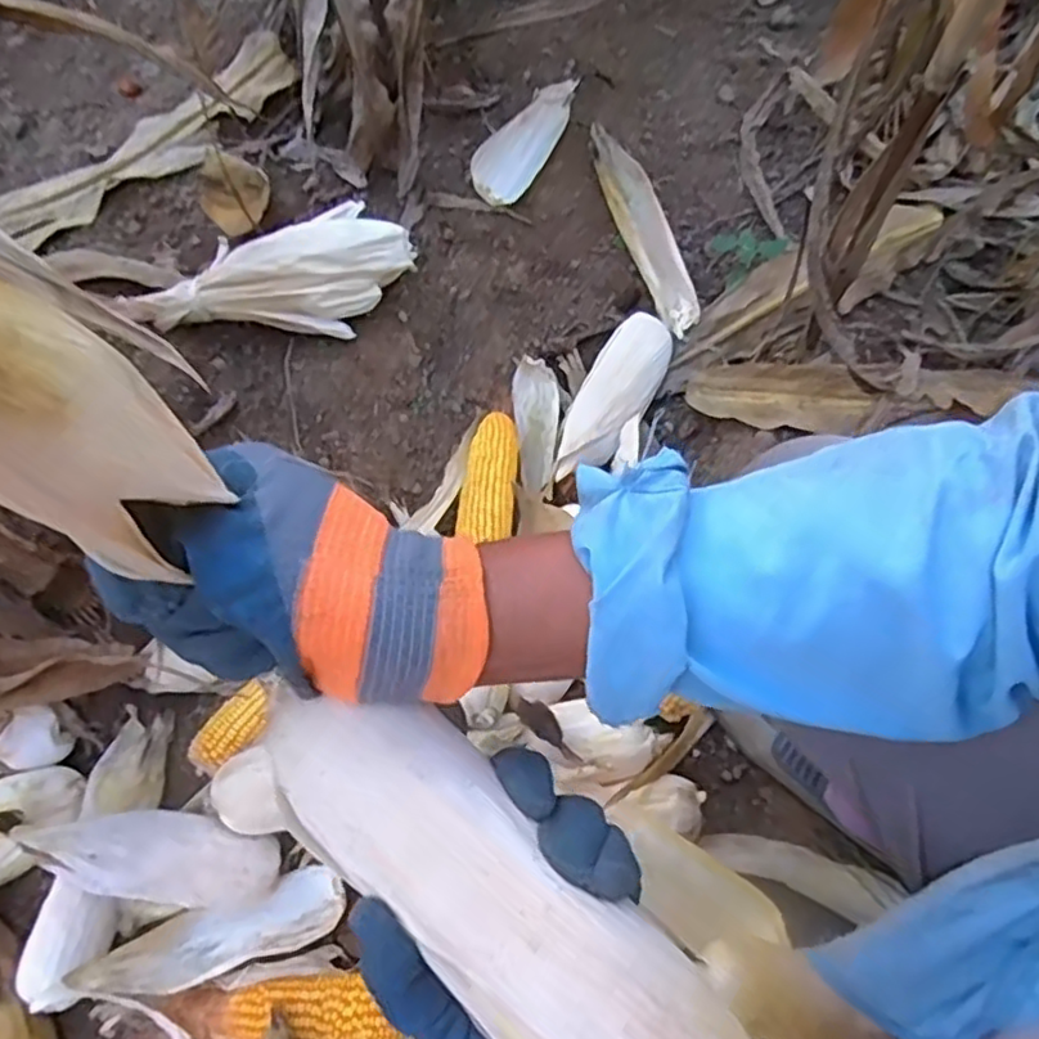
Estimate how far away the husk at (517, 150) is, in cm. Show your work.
Endpoints: (579, 80), (473, 187)
Real span ≈ 16.8 cm
Span in pixels = √((579 − 473)² + (187 − 80)²) = 151 px
Focal length ≈ 780 px
Depth = focal length × real span / span in pixels = 780 × 16.8 / 151 = 86.8 cm
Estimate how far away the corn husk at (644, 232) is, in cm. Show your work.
Endpoints: (598, 123), (686, 333)
Real span ≈ 25.3 cm
Span in pixels = √((686 − 598)² + (333 − 123)²) = 228 px
Depth = focal length × real span / span in pixels = 780 × 25.3 / 228 = 86.6 cm
